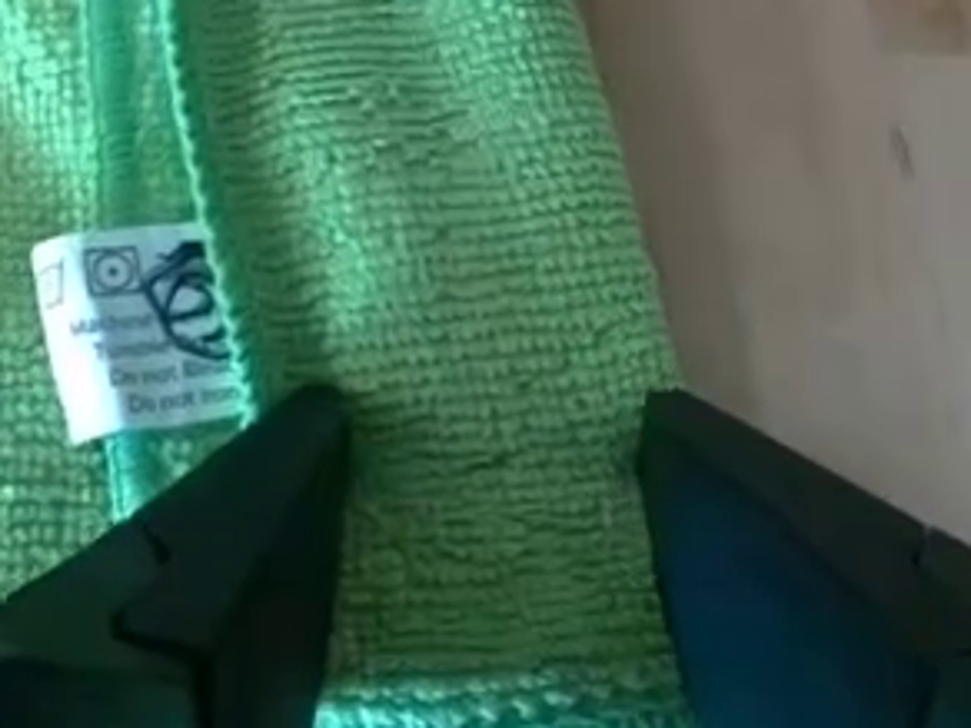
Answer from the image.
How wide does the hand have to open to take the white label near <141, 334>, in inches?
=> 0.7in.
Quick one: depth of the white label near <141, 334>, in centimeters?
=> 10.9cm.
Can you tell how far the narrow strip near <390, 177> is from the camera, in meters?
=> 0.113m.
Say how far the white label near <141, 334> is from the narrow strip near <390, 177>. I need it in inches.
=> 1.2in.
